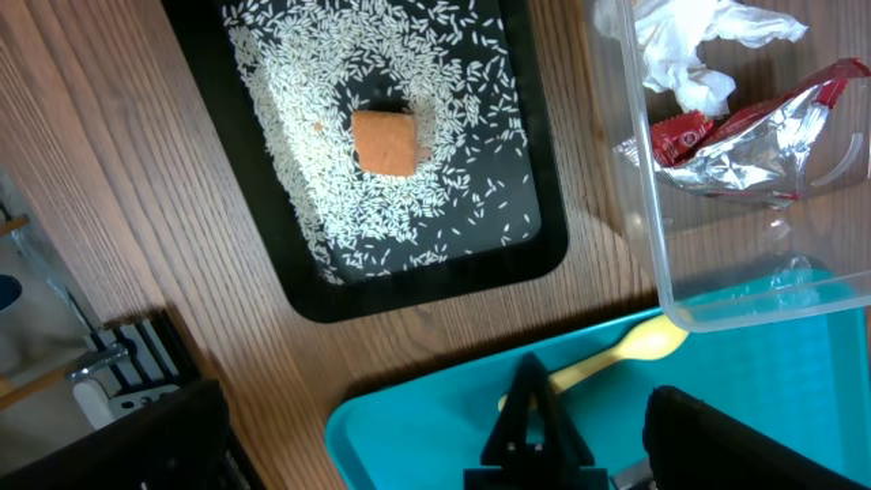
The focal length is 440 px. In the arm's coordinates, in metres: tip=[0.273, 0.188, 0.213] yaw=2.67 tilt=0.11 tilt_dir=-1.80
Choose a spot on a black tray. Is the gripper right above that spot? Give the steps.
Black tray: at (494, 267)
Going straight down, the gripper lands at: (445, 187)
Offset right in the picture: about 0.035 m
Offset up in the picture: about -0.053 m
Picture right, in the arm's axes = (cos(yaw), sin(yaw)) = (cos(2.67), sin(2.67)) = (-0.891, 0.454)
Picture up, in the arm's axes = (-sin(yaw), cos(yaw)) = (-0.454, -0.891)
Move = offset right * picture right + offset up * picture up = 0.035 * (-0.891, 0.454) + (-0.053) * (-0.454, -0.891) = (-0.007, 0.063) m
Target = tip + move = (0.273, 0.188) + (-0.007, 0.063) = (0.266, 0.251) m
Distance to move = sqrt((-0.007)^2 + 0.063^2) = 0.063 m
Lined up (within 0.02 m)? 0.063 >= 0.02, so no
